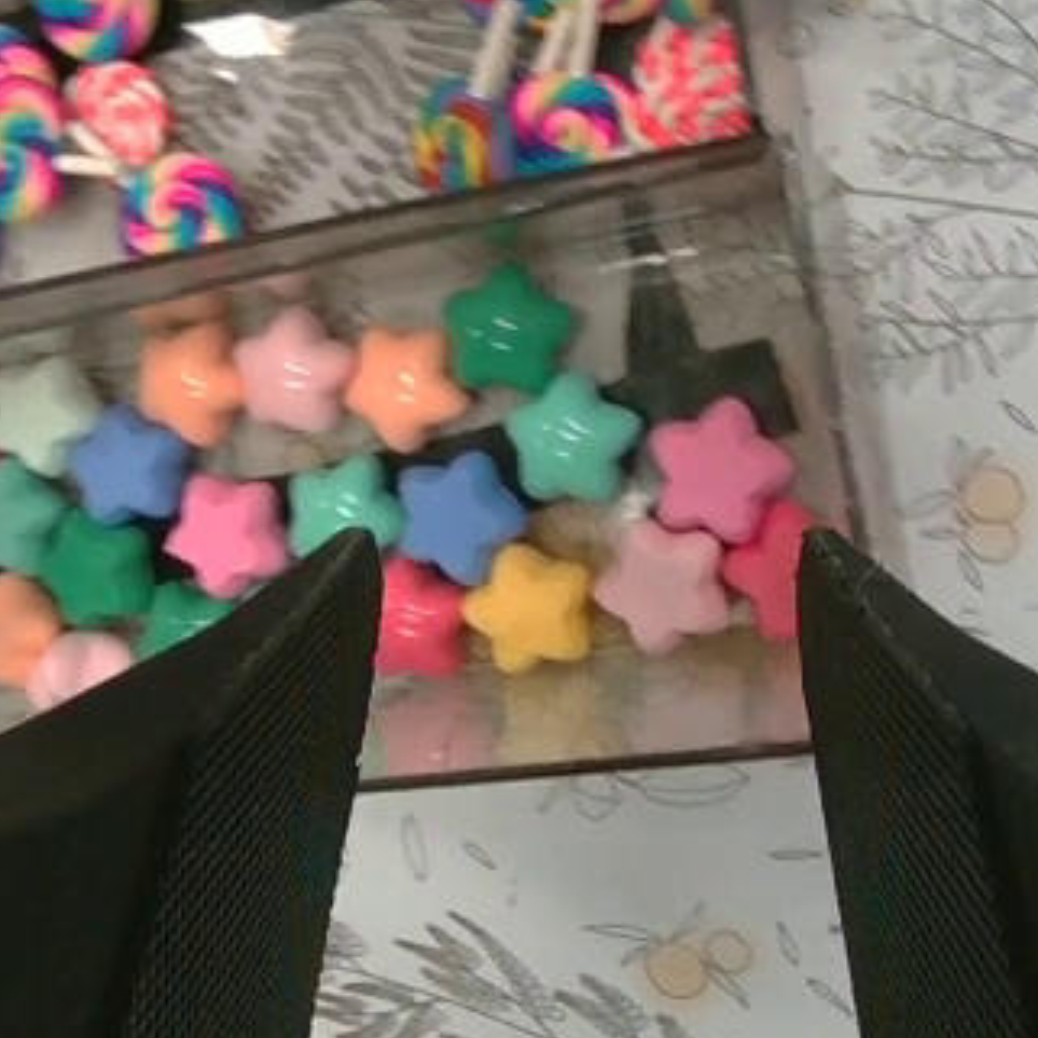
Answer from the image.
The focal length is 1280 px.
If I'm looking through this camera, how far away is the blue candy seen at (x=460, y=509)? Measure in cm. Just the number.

22.7

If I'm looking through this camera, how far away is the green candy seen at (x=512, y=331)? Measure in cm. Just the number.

22.4

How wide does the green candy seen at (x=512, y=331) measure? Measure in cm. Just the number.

2.3

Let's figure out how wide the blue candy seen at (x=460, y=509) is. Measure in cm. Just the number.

2.2

